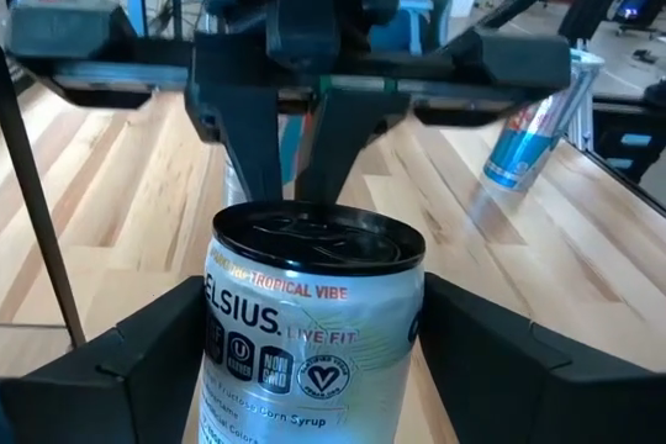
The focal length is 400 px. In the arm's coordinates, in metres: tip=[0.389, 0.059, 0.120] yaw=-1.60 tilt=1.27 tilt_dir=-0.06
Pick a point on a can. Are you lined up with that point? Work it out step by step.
Can: pixel (315, 269)
Going straight down, the gripper lands at: (312, 295)
Offset right in the picture: about -0.004 m
Offset up in the picture: about -0.018 m, ignoring height (the point only appears above the landing spot because of the viewpoint)
Picture right, in the arm's axes = (cos(yaw), sin(yaw)) = (cos(-1.60), sin(-1.60)) = (-0.029, -1.000)
Picture up, in the arm's axes = (-sin(yaw), cos(yaw)) = (1.000, -0.029)
Move = offset right * picture right + offset up * picture up = -0.004 * (-0.029, -1.000) + (-0.018) * (1.000, -0.029) = (-0.018, 0.005) m
New position = tip + move = (0.389, 0.059) + (-0.018, 0.005) = (0.371, 0.064) m
Distance to move = sqrt((-0.018)^2 + 0.005^2) = 0.019 m
Lined up (within 0.02 m)? 0.019 < 0.02, so yes
